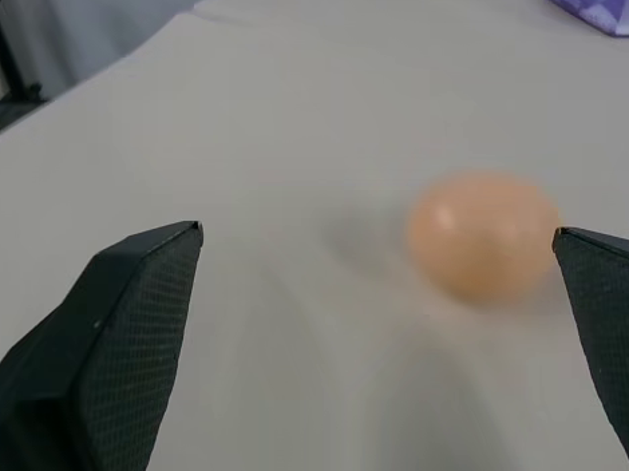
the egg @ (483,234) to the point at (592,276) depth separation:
7 centimetres
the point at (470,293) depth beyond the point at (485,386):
3 centimetres
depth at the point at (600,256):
9 centimetres
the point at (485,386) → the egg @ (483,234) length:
4 centimetres
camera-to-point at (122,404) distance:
7 centimetres
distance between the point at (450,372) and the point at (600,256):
7 centimetres
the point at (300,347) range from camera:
15 centimetres
